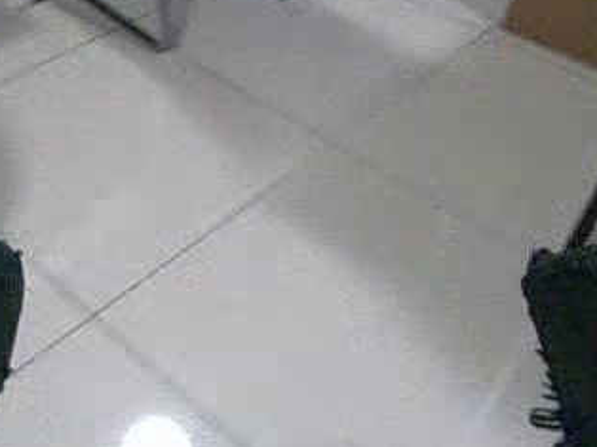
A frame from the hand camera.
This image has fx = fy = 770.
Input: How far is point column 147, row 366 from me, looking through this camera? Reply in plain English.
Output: Along the camera's viewing axis, point column 147, row 366 is 38.0 inches out.
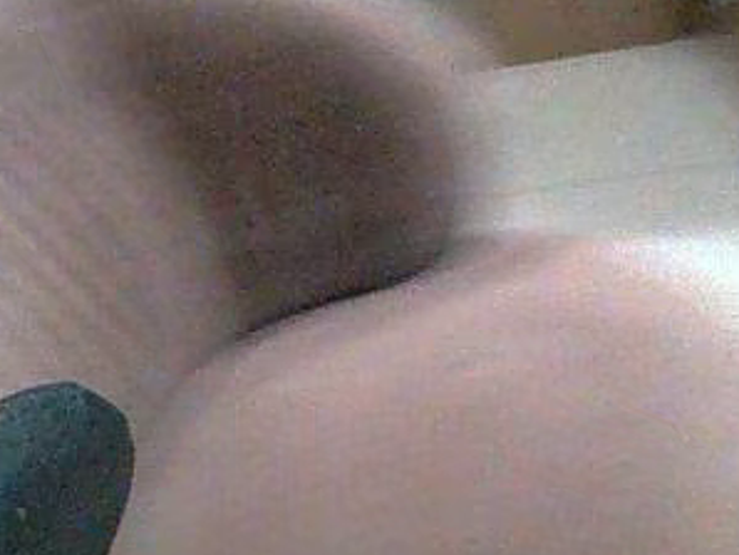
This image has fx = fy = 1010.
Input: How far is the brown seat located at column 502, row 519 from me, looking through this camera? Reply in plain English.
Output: Along the camera's viewing axis, the brown seat located at column 502, row 519 is 25.4 inches out.
